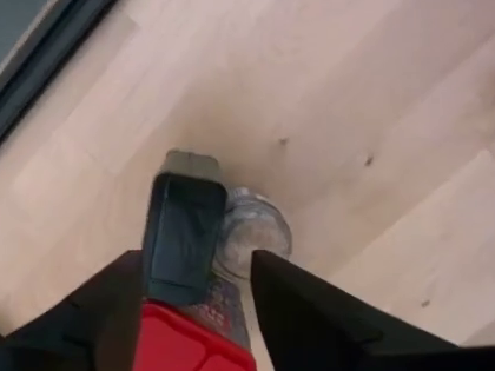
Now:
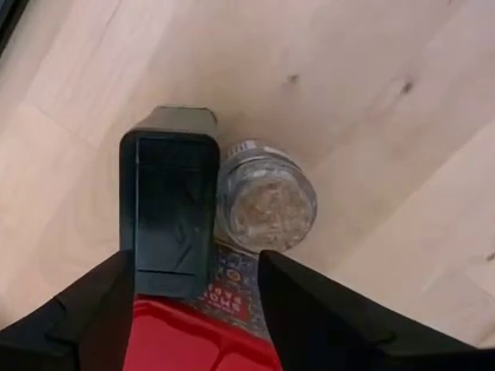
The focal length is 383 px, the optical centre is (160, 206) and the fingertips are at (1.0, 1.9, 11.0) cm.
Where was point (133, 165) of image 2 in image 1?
[161, 199]
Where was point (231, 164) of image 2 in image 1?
[230, 205]
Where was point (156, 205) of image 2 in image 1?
[173, 231]
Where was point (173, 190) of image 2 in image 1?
[188, 222]
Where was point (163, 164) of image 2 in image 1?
[184, 201]
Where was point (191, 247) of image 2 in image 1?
[195, 266]
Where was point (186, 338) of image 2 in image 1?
[182, 339]
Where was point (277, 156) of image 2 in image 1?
[265, 202]
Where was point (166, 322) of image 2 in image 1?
[168, 324]
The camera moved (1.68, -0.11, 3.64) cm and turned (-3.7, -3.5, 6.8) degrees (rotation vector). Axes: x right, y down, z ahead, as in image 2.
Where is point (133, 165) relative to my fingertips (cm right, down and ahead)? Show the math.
Match in image 1: (161, 199)
Lens distortion: small
With the camera's turn undone = (161, 199) rotated by (3.7, 3.5, -6.8) degrees = (182, 173)
Shift in x = 182 - 133 = 49 px
Pixels from centre = 182 - 160 = 22 px
Depth = (focal length * move right - pixels from centre * move ahead) / shift = (383 * 1.68 - 22 * 3.64) / 49 = (643.44 - 80.08) / 49 = 563.36 / 49 = 11.5 cm
Right of the camera = (x - centre x) * depth / focal length = (133 - 160) * 11.5 / 383 = -0.8 cm
Down from the camera = (y - centre y) * depth / focal length = (165 - 206) * 11.5 / 383 = -1.2 cm
Offset = (right, down, depth) - fingertips = (-0.8, -1.2, 11.5) - (1.0, 1.9, 11.0) = (-1.8, -3.1, 0.5) cm
Is that point where the fingertips would close? no
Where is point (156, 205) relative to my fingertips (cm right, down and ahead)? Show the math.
Match in image 1: (173, 231)
Lens distortion: small
With the camera's turn undone = (173, 231) rotated by (3.7, 3.5, -6.8) degrees = (198, 203)
Shift in x = 198 - 156 = 42 px
Pixels from centre = 198 - 160 = 38 px
Depth = (focal length * move right - pixels from centre * move ahead) / shift = (383 * 1.68 - 38 * 3.64) / 42 = (643.44 - 138.32) / 42 = 505.12 / 42 = 12.0 cm
Right of the camera = (x - centre x) * depth / focal length = (156 - 160) * 12.0 / 383 = -0.1 cm
Down from the camera = (y - centre y) * depth / focal length = (205 - 206) * 12.0 / 383 = 0.0 cm
Offset = (right, down, depth) - fingertips = (-0.1, 0.0, 12.0) - (1.0, 1.9, 11.0) = (-1.1, -1.9, 1.0) cm
Is that point where the fingertips would close? no
